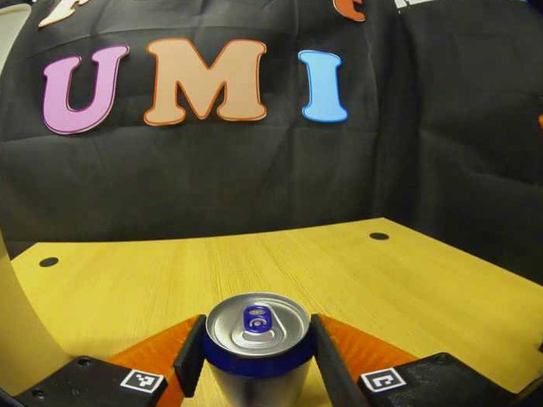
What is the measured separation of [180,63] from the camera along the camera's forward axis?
1.667 feet

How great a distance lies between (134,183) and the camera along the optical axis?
21.91 inches

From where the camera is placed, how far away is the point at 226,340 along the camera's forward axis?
10.7 cm

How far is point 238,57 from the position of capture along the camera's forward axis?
54.5 centimetres

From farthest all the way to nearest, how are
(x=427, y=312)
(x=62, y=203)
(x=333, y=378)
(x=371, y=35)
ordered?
1. (x=371, y=35)
2. (x=62, y=203)
3. (x=427, y=312)
4. (x=333, y=378)

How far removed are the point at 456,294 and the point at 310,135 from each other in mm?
573

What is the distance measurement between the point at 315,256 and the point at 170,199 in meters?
0.40

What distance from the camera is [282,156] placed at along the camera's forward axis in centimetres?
65.8

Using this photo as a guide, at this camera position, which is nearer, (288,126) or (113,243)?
(113,243)

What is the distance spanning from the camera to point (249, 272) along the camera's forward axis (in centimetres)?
42.2

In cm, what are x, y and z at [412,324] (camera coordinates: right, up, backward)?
(19.2, -18.4, -25.3)

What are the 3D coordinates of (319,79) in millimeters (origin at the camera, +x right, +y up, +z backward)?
(147, 415, -629)

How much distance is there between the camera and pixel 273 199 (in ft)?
2.24

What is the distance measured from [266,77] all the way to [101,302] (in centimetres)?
69.1

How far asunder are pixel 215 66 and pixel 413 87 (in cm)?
72.7

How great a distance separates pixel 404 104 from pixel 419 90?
114 mm

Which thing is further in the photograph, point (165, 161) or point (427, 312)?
point (165, 161)

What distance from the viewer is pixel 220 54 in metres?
0.53

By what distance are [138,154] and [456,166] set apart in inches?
38.70

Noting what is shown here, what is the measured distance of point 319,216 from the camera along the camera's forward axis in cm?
73.2

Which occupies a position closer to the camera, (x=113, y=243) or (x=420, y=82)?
(x=113, y=243)

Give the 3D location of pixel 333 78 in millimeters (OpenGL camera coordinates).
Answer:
(194, 434, -640)

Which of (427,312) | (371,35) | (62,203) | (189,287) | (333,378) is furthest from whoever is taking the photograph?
(371,35)
